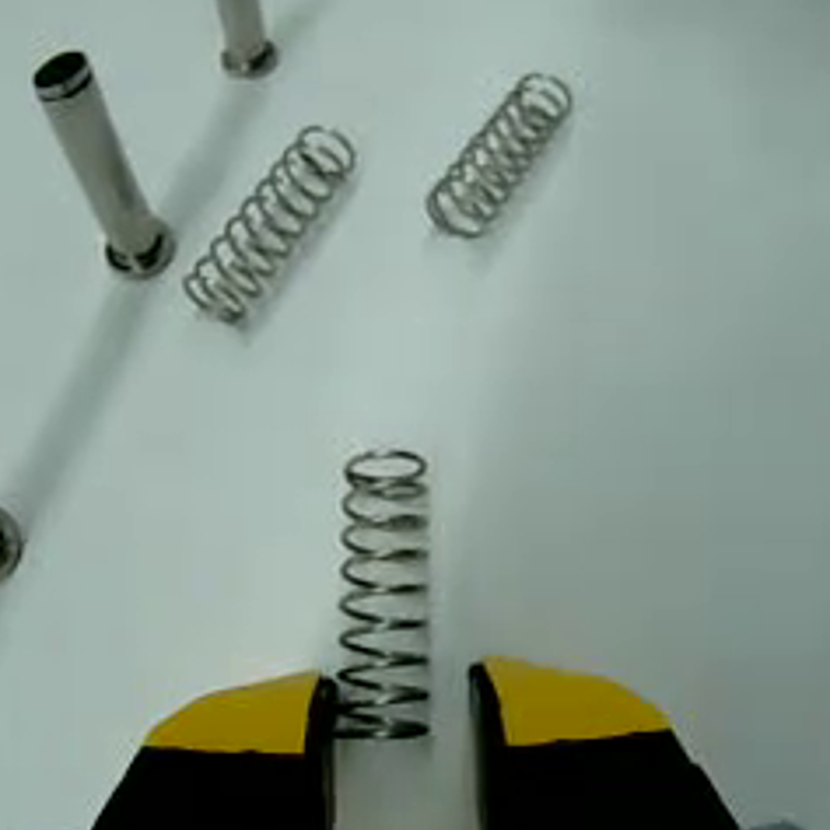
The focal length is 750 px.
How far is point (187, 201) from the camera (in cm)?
18.6
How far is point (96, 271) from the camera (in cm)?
17.5
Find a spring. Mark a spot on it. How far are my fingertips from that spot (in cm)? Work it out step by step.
Where the fingertips would meet: pixel (414, 681), depth ≈ 11.6 cm
Spring: pixel (379, 583), depth ≈ 13.6 cm
Ahead = object depth − fingertip depth = 13.6 − 11.6 = 2.0 cm
Right of the fingertips ≈ -0.6 cm
Down from the fingertips ≈ -1.1 cm
Straight-line distance = √(ahead² + right² + down²) = √(2.0² + (-0.6)² + (-1.1)²) = 2.4 cm
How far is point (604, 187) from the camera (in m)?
0.186
